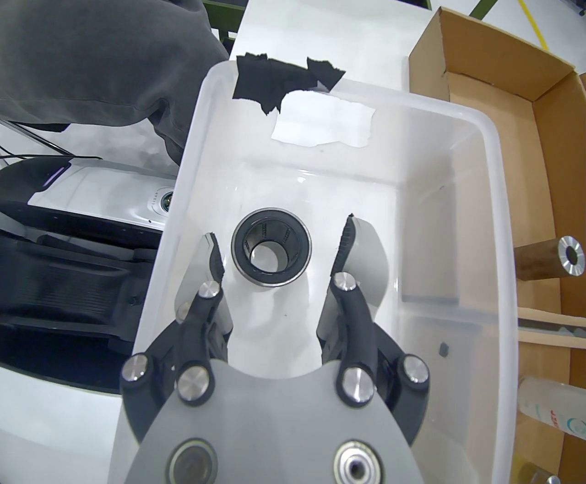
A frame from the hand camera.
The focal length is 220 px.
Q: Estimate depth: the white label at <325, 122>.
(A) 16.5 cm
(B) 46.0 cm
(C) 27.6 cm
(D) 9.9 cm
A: A
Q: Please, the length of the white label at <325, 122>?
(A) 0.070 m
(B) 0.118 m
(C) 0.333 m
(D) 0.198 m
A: A
